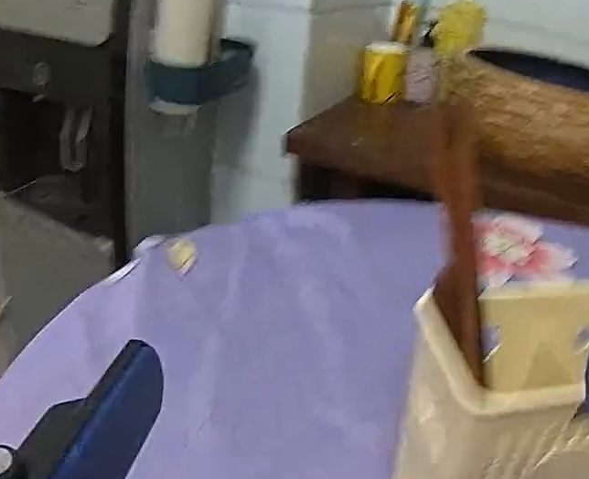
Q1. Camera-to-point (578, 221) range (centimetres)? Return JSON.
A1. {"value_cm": 71.5}

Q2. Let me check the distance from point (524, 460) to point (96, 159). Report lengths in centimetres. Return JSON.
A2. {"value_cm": 73.0}

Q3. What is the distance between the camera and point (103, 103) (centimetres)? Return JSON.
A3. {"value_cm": 73.3}

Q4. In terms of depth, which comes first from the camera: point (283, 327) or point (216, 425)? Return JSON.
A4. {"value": "point (216, 425)"}

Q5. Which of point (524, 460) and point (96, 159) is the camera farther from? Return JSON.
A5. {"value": "point (96, 159)"}

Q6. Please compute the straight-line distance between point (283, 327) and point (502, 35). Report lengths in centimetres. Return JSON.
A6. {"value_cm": 91.7}

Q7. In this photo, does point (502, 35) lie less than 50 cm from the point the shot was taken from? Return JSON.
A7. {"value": false}

